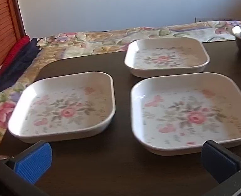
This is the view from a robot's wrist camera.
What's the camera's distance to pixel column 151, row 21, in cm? 212.7 cm from the camera.
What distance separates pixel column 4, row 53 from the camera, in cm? Estimated at 109.2 cm.
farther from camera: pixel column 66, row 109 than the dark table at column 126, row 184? yes
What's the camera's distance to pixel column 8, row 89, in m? I'd estimate 0.842 m.
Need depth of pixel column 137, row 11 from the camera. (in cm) I'd say 207.7 cm.
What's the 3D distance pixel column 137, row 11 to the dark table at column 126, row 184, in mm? About 2069 mm apart.
